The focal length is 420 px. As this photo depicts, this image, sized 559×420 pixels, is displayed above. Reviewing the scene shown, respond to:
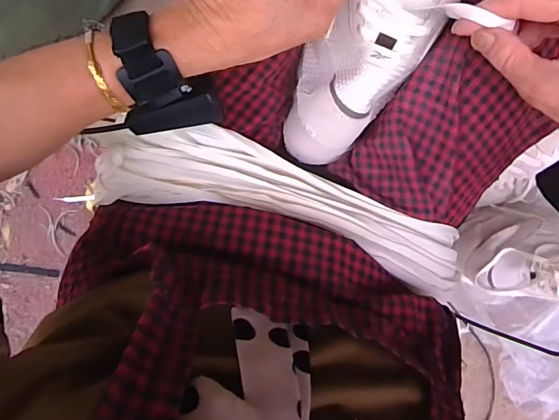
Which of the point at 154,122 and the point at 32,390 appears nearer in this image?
the point at 32,390

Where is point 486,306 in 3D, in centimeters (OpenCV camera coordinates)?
(39.7, 18.5, 81.2)

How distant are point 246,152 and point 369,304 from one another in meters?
0.167

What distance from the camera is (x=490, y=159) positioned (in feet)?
1.232

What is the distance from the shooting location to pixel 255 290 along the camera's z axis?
0.276 meters

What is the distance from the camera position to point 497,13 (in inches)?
10.61

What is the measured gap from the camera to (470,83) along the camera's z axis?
0.349 metres

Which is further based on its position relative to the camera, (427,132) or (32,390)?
(427,132)

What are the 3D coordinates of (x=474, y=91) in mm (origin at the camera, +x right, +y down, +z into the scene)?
(161, -98, 350)

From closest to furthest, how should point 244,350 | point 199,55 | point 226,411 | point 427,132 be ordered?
point 226,411, point 244,350, point 199,55, point 427,132

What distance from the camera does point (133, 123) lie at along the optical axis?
32.6cm

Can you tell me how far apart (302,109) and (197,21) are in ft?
0.416

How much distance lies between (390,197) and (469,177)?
0.071 m

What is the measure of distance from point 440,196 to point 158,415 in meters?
0.290

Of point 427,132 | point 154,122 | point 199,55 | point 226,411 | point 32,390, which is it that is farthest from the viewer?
point 427,132

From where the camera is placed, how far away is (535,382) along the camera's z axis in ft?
2.567

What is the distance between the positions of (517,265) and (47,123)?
66.6cm

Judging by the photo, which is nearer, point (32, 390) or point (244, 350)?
point (32, 390)

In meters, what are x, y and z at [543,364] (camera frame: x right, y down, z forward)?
(0.486, 0.285, 0.782)

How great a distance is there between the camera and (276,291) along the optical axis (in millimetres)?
280

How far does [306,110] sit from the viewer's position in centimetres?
36.3

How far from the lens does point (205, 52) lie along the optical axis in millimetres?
270

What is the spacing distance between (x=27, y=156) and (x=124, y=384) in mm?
165
